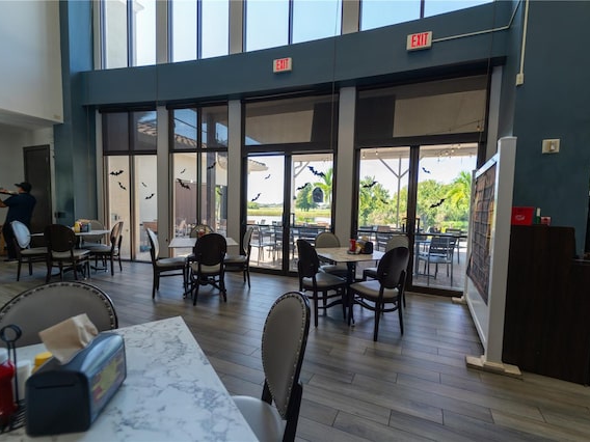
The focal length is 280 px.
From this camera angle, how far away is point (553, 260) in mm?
2117

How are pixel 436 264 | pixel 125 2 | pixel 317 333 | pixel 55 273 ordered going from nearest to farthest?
pixel 317 333, pixel 436 264, pixel 55 273, pixel 125 2

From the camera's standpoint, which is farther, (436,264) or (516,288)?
(436,264)

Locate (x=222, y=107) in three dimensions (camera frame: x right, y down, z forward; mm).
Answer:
(-1432, -2288, 5676)

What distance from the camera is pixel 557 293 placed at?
6.94 feet

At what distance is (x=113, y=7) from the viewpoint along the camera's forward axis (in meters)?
6.44

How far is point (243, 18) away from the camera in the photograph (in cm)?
521

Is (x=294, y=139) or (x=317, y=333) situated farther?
(x=294, y=139)

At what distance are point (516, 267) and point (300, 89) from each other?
4143mm

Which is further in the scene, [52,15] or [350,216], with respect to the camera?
[52,15]

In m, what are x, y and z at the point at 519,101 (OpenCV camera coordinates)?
(2.40, -1.28, 2.83)

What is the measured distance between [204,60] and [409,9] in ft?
12.0

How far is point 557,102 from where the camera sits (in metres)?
2.67

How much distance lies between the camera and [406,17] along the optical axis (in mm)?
4154

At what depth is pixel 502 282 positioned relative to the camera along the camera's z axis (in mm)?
2213

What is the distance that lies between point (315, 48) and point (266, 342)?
4.74 metres

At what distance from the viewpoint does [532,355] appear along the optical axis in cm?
220

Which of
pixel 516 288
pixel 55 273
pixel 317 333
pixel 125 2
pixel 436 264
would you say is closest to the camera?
pixel 516 288

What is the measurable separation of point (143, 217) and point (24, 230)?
211cm

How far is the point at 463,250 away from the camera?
13.5 ft

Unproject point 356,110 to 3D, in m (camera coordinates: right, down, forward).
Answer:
(1.05, -1.85, 4.59)

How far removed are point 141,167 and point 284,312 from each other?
651cm

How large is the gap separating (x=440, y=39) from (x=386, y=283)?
3.46 m
